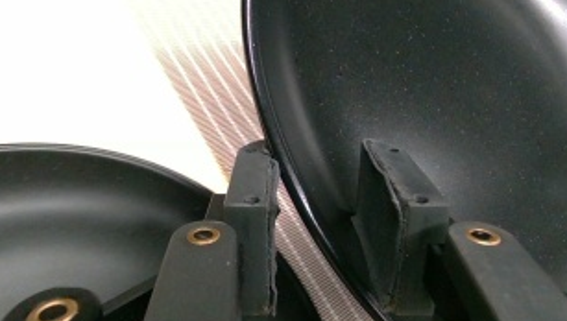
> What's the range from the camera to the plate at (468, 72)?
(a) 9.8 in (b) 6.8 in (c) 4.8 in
(b)
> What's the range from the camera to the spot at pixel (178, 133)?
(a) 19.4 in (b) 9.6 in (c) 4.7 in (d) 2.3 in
(b)
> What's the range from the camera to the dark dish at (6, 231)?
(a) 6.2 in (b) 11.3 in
(a)
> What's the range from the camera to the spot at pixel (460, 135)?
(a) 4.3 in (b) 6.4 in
(b)
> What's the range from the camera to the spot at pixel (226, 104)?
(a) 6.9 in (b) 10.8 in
(b)
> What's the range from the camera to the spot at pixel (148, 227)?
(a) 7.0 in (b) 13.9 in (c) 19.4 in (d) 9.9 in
(a)
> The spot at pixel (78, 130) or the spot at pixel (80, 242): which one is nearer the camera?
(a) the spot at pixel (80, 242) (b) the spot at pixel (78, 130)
(a)
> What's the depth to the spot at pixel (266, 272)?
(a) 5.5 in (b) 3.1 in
(b)
